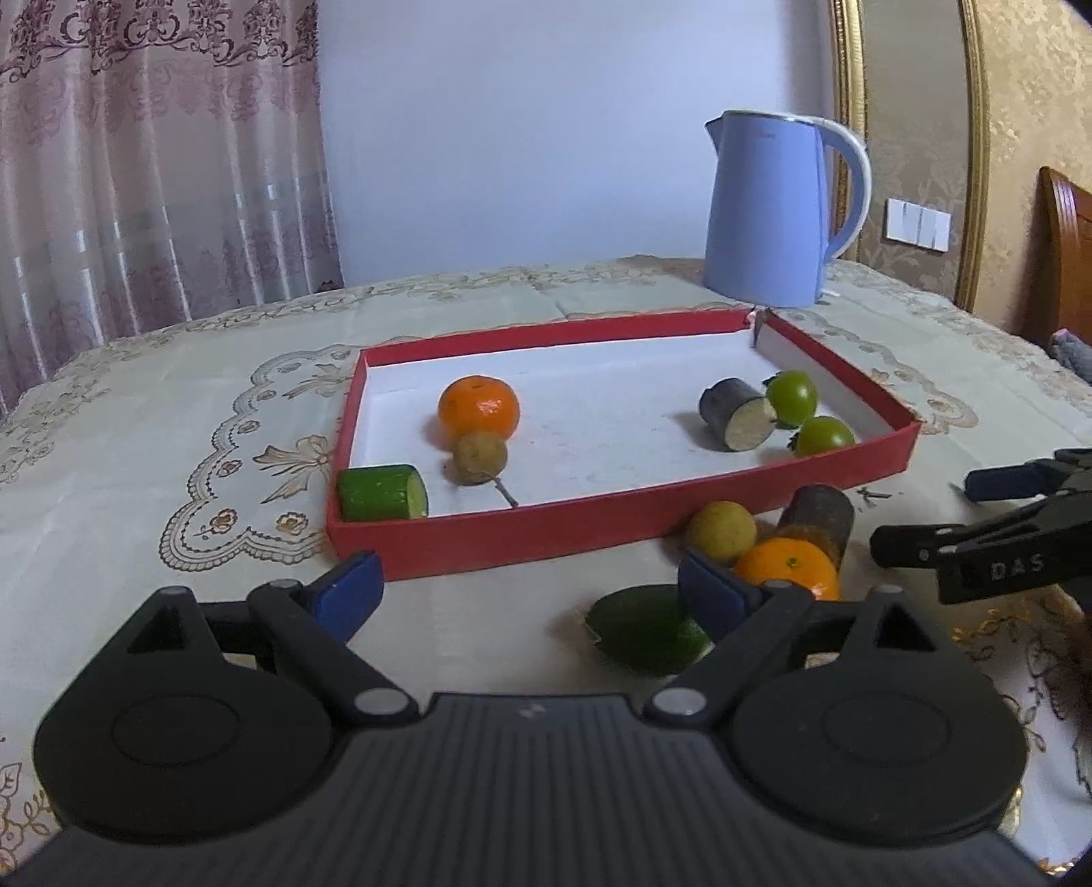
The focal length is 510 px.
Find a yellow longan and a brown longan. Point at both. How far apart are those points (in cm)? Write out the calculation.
Yellow longan: pixel (719, 533), depth ≈ 18.9 cm
Brown longan: pixel (479, 457), depth ≈ 24.0 cm
Difference across the image ≈ 10.3 cm
Depth difference = 24.0 - 18.9 = 5.1 cm
Total distance = √(difference across the image² + depth difference²) = √(10.3² + 5.1²) = 11.5 cm
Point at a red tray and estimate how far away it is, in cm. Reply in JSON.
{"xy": [518, 529], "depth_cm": 19.1}
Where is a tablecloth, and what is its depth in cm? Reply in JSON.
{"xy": [137, 437], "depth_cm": 30.5}
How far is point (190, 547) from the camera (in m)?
0.209
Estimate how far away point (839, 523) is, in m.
0.173
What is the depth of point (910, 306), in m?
0.555
